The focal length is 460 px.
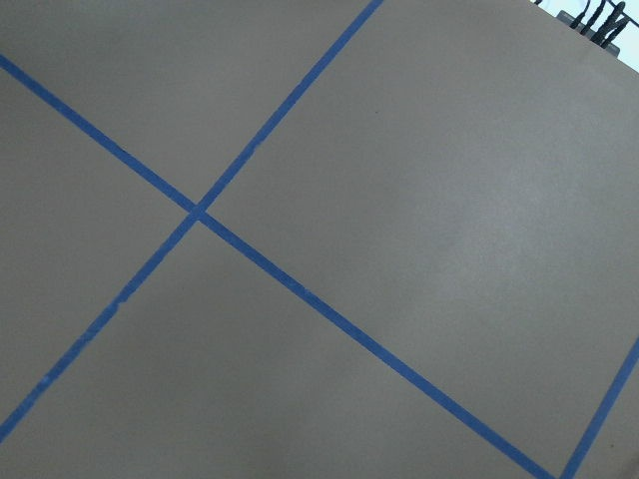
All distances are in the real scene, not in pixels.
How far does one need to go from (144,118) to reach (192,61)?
0.075 meters

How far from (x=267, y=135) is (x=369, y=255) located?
0.151 metres

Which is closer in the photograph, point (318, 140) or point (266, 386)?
point (266, 386)

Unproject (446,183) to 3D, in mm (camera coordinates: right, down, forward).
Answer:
(121, -53, 443)

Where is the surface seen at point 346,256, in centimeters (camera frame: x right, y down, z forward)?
(2.4, 1.7, 42.0)

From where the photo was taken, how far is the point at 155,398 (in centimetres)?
38.0

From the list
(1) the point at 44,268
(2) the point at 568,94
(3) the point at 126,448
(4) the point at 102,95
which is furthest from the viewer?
(2) the point at 568,94

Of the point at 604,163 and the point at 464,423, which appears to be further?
the point at 604,163

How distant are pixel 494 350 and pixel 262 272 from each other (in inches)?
8.56

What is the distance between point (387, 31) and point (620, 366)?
391mm

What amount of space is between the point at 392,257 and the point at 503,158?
152 mm

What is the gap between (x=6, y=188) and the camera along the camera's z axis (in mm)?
413

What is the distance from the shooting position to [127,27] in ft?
1.505

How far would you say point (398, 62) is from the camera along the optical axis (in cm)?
47.0

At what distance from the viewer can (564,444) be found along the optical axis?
0.394m

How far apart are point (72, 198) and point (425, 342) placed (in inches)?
13.42

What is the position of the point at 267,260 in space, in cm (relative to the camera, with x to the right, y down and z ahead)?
(-4.8, 2.1, 41.4)

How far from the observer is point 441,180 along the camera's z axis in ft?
1.454

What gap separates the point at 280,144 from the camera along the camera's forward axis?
0.441 m

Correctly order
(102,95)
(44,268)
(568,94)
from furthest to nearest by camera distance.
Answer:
(568,94), (102,95), (44,268)

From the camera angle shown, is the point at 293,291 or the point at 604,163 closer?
the point at 293,291

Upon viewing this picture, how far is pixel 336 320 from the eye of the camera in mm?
405

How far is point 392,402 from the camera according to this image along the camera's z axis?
393 millimetres
